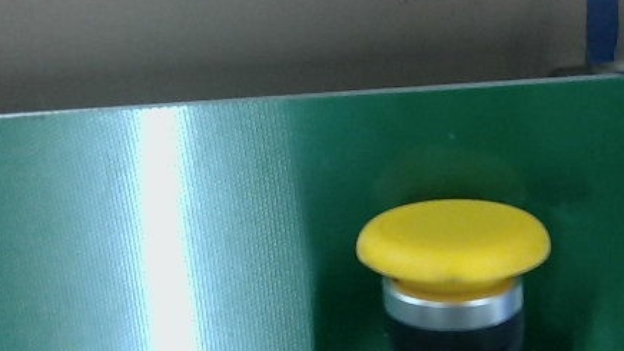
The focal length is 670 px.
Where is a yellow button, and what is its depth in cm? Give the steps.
Location: (451, 251)
Endpoints: (357, 250), (548, 250)
Size in the image = 548 - 357 = 191 px
True size ~ 4.3 cm
Distance = focal length * true size / size in the image = 670 * 4.3 / 191 = 15.1 cm
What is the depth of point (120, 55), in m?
0.226
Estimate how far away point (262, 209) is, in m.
0.162
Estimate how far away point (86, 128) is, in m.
0.160
